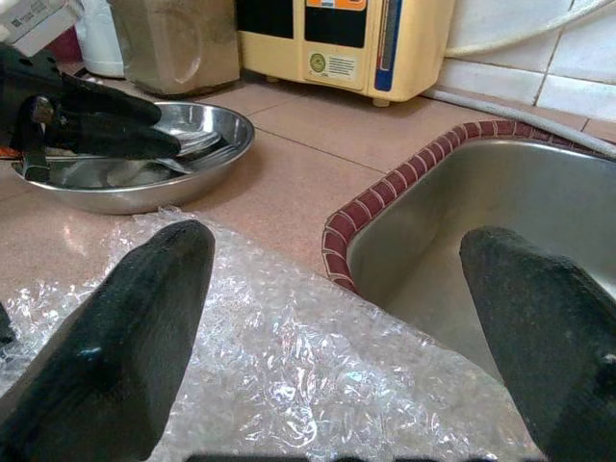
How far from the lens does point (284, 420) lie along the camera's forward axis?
0.114 meters

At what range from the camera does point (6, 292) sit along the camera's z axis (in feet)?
0.651

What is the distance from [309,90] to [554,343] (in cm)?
43.5

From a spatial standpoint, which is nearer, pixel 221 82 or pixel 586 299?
pixel 586 299

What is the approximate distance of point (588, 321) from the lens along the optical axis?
0.061 meters

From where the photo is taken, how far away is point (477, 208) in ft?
1.319

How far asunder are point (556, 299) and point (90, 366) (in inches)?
2.99

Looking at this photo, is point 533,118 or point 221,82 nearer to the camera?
point 533,118

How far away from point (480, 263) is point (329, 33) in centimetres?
34.9

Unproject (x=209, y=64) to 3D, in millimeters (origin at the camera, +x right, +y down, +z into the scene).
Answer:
(-106, -179, 427)

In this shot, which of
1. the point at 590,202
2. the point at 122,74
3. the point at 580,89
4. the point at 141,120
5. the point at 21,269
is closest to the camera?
the point at 21,269

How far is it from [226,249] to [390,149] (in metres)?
0.212

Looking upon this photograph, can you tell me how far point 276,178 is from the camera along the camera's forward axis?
0.967ft

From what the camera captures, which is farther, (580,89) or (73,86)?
(580,89)

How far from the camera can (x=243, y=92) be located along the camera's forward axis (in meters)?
0.454

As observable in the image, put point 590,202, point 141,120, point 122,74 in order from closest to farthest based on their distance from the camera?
point 141,120 → point 590,202 → point 122,74

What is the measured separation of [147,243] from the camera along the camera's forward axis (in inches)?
3.21

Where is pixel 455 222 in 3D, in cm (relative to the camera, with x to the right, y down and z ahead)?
(15.7, -0.3, 40.1)

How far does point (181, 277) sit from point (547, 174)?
398mm

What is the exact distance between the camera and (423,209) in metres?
0.340

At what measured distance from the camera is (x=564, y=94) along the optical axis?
0.414m

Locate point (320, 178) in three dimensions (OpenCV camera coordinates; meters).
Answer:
(0.011, -0.036, 0.296)

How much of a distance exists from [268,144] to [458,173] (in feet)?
0.612
